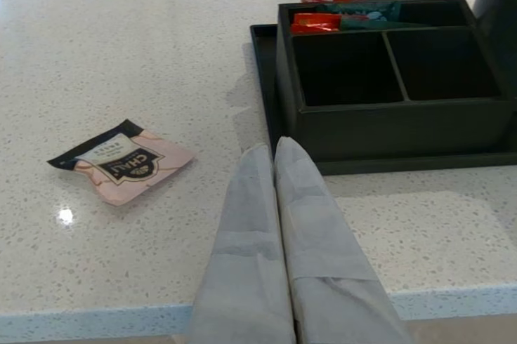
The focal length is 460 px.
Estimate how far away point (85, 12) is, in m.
0.59
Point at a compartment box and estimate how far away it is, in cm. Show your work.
Position in the image: (390, 93)
Endpoints: (392, 30), (397, 156)
Apparent span = sqrt((397 - 392)**2 + (156 - 30)**2) = 126 px
True span ~ 9.9 cm
Depth = focal length * true span / apparent span = 460 * 9.9 / 126 = 36.1 cm
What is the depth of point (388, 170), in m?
0.37
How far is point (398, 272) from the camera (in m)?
0.31
